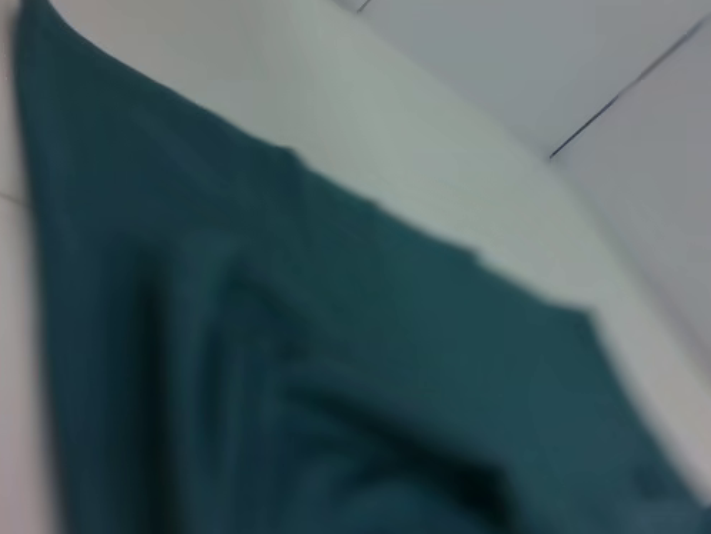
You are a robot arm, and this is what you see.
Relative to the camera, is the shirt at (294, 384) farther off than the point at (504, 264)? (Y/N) N
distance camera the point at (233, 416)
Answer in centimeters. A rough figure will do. 30 centimeters
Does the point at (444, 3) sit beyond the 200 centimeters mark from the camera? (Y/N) N
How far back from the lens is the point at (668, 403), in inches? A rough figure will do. 29 inches
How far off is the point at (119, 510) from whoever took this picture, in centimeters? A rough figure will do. 25 centimeters
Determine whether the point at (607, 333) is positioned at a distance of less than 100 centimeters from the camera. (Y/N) Y
